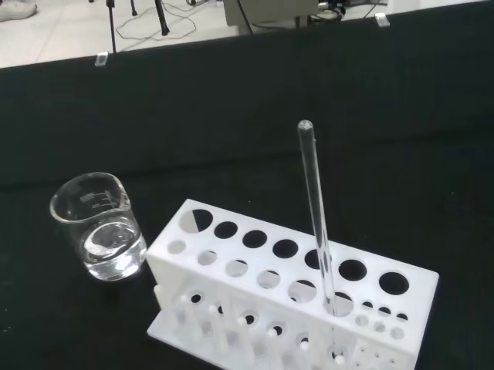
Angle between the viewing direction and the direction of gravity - 46°
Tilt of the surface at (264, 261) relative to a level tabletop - 3°
